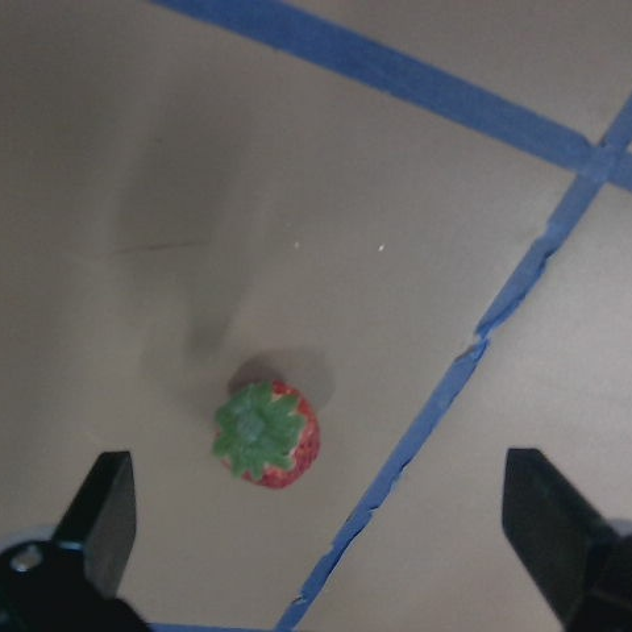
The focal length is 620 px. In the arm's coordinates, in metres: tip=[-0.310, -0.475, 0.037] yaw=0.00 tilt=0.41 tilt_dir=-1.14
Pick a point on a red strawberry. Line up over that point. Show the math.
Red strawberry: pixel (269, 433)
Going straight down, the gripper lands at: (300, 410)
Error right in the picture ~ -0.010 m
Error up in the picture ~ -0.003 m
Picture right, in the arm's axes = (cos(yaw), sin(yaw)) = (cos(0.00), sin(0.00)) = (1.000, 0.000)
Picture up, in the arm's axes = (-sin(yaw), cos(yaw)) = (0.000, 1.000)
Move = error right * picture right + error up * picture up = -0.010 * (1.000, 0.000) + (-0.003) * (0.000, 1.000) = (-0.010, -0.003) m
New position = tip + move = (-0.310, -0.475) + (-0.010, -0.003) = (-0.320, -0.478) m
Distance to move = sqrt((-0.010)**2 + (-0.003)**2) = 0.010 m
Lined up before the move (within 0.02 m)? 0.010 < 0.02, so yes
